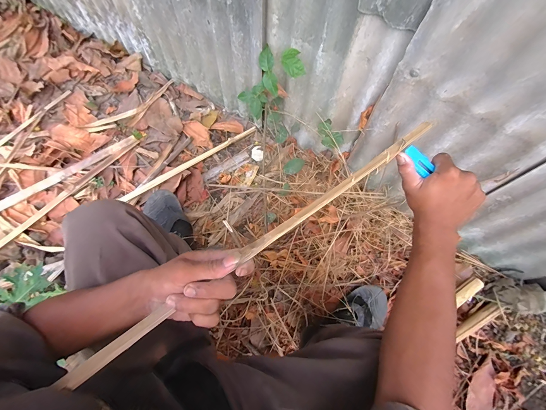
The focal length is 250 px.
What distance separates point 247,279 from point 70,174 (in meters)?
0.75

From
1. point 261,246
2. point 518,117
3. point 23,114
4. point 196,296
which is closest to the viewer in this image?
point 196,296

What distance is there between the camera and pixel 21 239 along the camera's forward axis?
32.54 inches

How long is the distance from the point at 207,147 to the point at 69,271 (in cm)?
65.7

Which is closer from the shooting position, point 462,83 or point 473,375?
point 462,83

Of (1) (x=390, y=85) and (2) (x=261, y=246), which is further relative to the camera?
(1) (x=390, y=85)

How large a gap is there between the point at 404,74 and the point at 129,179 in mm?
933

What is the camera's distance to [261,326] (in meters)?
0.73

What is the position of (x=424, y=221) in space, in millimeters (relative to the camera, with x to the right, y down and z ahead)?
(213, 23, 357)

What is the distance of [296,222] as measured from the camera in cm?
30.9

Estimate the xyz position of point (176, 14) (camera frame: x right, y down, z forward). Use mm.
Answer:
(-301, -597, 792)

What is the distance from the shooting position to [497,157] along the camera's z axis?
572 millimetres

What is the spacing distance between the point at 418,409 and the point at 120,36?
59.24 inches

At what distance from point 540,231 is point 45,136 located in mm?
1640

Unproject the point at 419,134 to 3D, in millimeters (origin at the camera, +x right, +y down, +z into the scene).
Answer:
(202, -98, 350)

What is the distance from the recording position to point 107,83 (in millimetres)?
1131

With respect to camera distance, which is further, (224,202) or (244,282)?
(224,202)

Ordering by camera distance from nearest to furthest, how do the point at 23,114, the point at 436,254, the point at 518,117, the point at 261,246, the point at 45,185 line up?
the point at 261,246, the point at 436,254, the point at 518,117, the point at 45,185, the point at 23,114

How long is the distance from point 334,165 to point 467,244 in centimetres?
48.6

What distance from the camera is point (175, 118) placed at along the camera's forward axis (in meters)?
1.01

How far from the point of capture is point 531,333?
74.4cm

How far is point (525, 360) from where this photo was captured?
2.378ft

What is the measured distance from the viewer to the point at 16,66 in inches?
43.32
